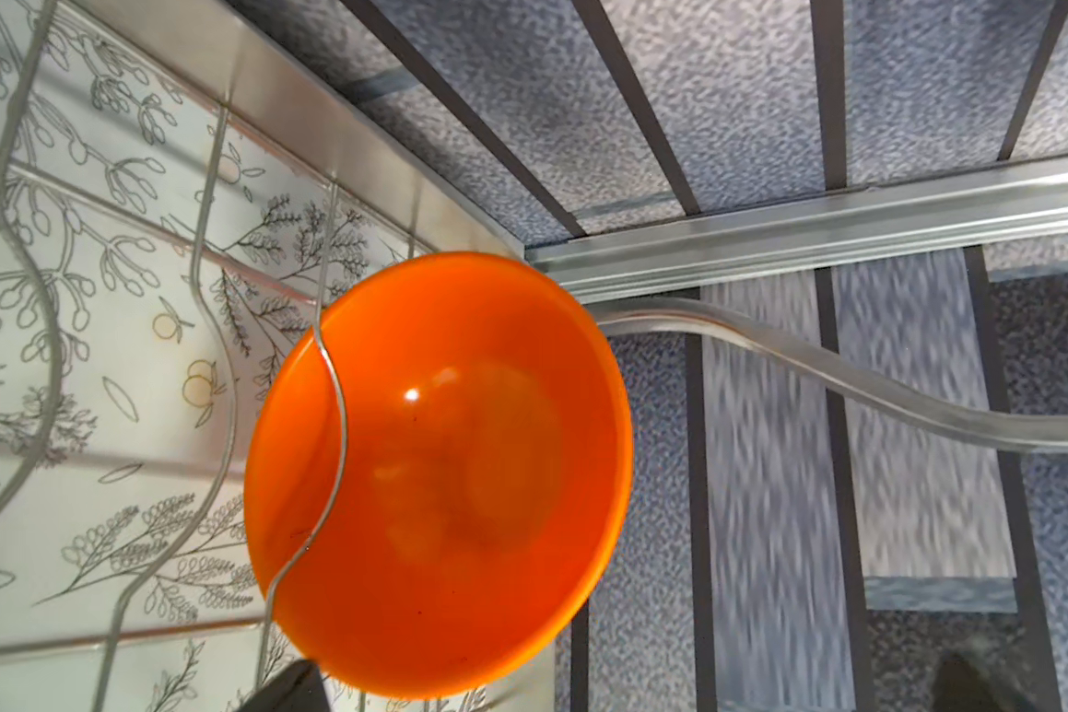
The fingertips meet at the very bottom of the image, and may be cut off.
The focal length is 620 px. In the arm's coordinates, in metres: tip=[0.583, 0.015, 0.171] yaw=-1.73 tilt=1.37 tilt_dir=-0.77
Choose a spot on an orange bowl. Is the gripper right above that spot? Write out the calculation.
Orange bowl: pixel (455, 560)
Where the gripper would land: (10, 675)
Gap right in the picture ≈ 0.062 m
Gap up in the picture ≈ 0.029 m
Picture right, in the arm's axes = (cos(yaw), sin(yaw)) = (cos(-1.73), sin(-1.73)) = (-0.159, -0.987)
Picture up, in the arm's axes = (-sin(yaw), cos(yaw)) = (0.987, -0.159)
Move = gap right × picture right + gap up × picture up = 0.062 × (-0.159, -0.987) + 0.029 × (0.987, -0.159) = (0.019, -0.066) m
New position = tip + move = (0.583, 0.015) + (0.019, -0.066) = (0.602, -0.051) m
Length of the move = √(0.019² + (-0.066)²) = 0.069 m
Lined up (within 0.02 m)? 0.069 ≥ 0.02, so no
